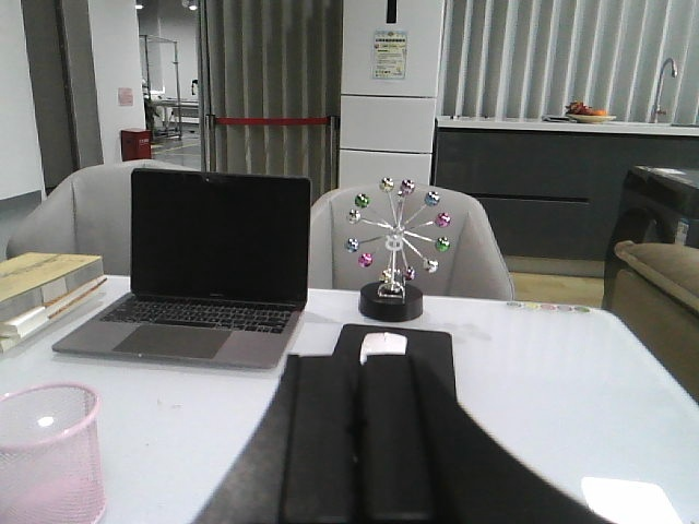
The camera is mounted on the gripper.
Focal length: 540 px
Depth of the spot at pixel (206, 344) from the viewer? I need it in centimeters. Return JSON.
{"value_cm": 73.0}
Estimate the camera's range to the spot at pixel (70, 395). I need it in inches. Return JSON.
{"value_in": 18.4}
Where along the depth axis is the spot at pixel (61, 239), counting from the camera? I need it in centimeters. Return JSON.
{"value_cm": 123.6}
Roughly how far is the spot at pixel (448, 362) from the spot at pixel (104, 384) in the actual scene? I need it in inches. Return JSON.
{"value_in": 17.0}
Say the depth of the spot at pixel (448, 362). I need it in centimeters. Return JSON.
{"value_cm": 72.0}
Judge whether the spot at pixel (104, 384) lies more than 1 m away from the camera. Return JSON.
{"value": false}
